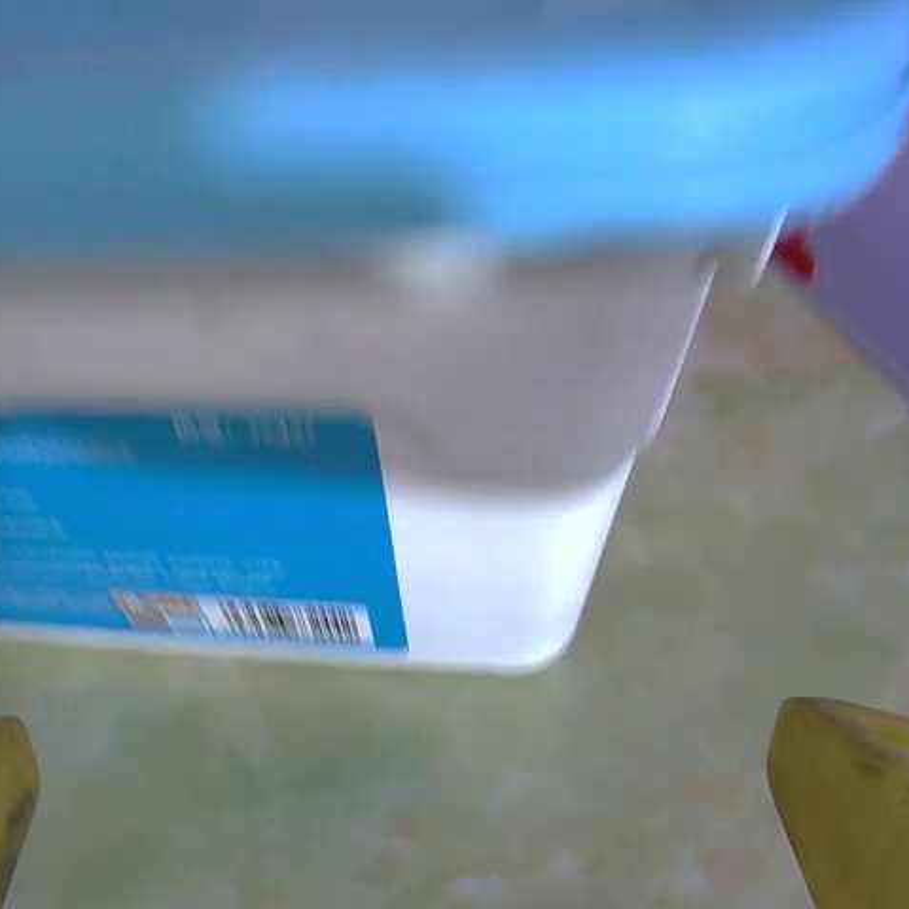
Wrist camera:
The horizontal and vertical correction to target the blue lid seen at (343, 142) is 0.6 centimetres left and 6.9 centimetres up.
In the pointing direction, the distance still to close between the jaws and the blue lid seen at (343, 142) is 2.0 centimetres.
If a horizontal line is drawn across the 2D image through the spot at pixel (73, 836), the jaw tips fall above it.
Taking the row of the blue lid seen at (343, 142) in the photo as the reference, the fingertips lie below it.
